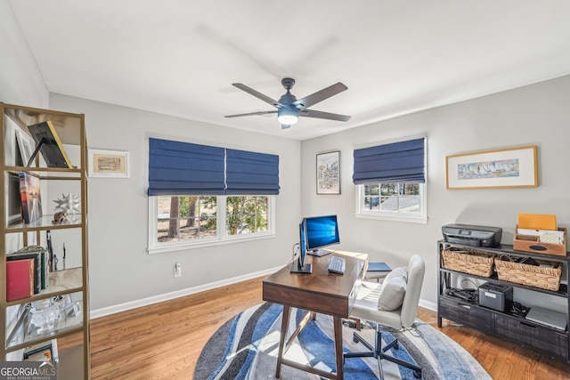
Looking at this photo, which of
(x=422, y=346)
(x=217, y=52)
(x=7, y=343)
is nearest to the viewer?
(x=7, y=343)

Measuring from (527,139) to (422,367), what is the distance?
7.63 ft

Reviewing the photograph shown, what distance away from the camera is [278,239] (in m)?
4.51

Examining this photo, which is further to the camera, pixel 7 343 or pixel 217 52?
pixel 217 52

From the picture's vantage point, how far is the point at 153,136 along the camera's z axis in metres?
3.22

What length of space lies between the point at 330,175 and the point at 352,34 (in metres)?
2.76

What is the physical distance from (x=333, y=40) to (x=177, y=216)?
9.51 ft

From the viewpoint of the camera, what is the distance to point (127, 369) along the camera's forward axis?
6.58 ft

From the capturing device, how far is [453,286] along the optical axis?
2846 mm

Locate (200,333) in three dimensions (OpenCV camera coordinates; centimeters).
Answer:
(-85, 144, 251)

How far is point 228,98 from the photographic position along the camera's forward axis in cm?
275

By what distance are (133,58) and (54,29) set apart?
1.50ft

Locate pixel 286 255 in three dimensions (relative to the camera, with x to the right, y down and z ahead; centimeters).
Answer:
(2, 122, 462)

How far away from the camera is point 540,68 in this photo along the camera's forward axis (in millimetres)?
2131

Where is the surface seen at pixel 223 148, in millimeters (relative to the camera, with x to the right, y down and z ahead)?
(-931, -639, 3812)

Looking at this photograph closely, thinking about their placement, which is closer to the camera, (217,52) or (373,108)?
(217,52)

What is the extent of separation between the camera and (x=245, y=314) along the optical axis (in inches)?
113

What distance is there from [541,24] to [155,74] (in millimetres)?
2855

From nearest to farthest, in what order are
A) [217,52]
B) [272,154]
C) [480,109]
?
1. [217,52]
2. [480,109]
3. [272,154]

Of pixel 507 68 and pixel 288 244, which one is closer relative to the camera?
pixel 507 68

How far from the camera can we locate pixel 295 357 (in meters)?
2.12

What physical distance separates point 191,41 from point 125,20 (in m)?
0.39

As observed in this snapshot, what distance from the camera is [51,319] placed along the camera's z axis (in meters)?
1.36
